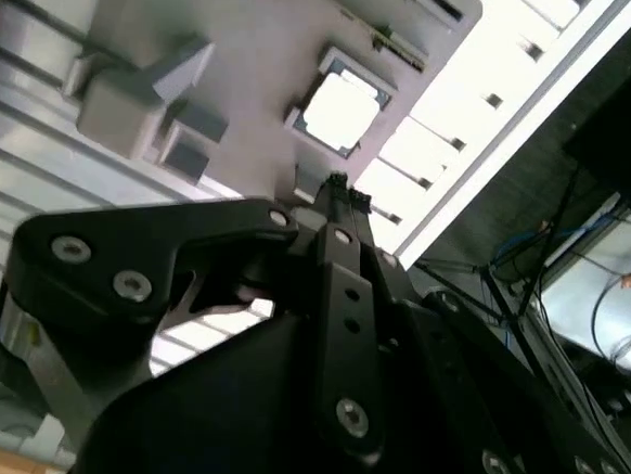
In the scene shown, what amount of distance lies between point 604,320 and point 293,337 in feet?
5.362

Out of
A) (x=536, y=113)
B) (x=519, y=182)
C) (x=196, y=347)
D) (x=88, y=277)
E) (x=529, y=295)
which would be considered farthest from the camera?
(x=519, y=182)

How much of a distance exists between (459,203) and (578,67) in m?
0.127

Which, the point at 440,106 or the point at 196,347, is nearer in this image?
the point at 440,106

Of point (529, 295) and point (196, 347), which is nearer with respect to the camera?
point (196, 347)

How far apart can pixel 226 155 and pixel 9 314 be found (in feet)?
0.896

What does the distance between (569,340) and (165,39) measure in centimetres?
157.9

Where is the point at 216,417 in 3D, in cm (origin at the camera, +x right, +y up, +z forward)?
(-1.4, -2.6, 6.2)

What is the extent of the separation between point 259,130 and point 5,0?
0.620ft

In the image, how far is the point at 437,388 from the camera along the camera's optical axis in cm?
7.9

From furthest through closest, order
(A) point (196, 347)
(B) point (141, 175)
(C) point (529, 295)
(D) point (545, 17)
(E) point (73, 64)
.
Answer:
(C) point (529, 295) → (A) point (196, 347) → (B) point (141, 175) → (D) point (545, 17) → (E) point (73, 64)

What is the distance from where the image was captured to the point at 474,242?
4.545ft

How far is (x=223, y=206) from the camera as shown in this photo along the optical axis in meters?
0.104

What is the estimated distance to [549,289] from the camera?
131.8 cm

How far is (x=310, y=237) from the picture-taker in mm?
123

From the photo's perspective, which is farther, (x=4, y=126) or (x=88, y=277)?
(x=4, y=126)

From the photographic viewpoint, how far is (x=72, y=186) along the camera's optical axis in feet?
1.164

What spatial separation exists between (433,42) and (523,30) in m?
0.063

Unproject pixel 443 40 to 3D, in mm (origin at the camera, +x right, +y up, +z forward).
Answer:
(87, 132, 290)

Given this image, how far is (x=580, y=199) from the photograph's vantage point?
50.05 inches

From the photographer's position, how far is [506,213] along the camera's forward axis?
1.329 metres

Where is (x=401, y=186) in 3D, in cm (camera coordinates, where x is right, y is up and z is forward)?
(7.1, 4.2, 35.8)

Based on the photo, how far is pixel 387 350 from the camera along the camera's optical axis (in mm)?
92
